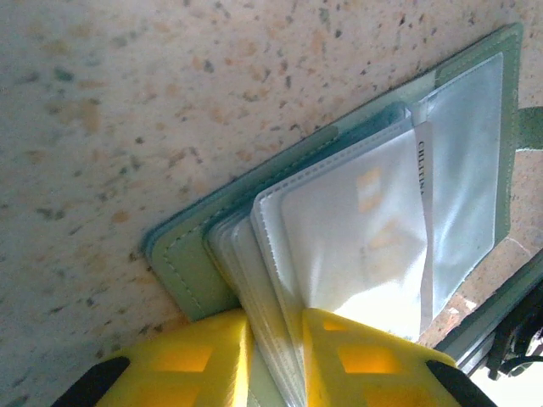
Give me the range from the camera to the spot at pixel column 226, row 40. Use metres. around 0.067 m
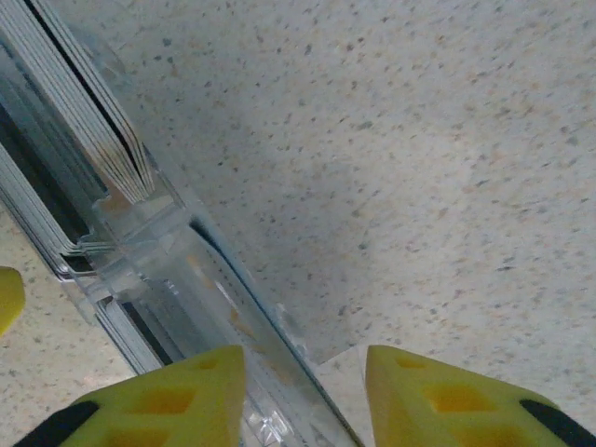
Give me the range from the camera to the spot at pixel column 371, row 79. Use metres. around 0.180 m
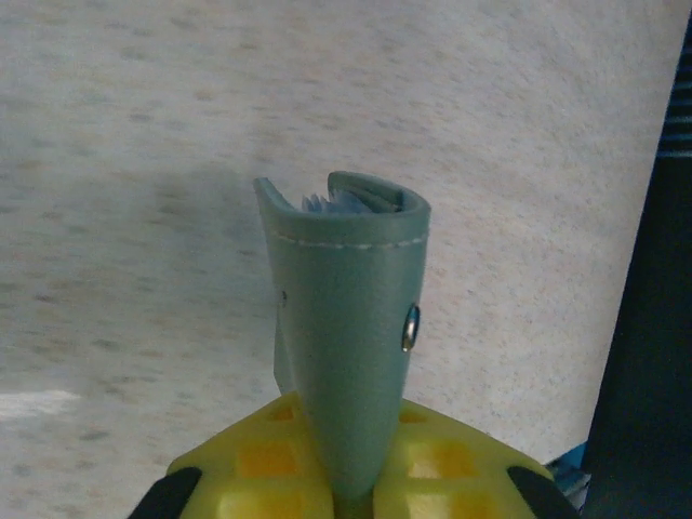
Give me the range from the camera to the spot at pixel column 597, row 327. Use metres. around 0.408 m
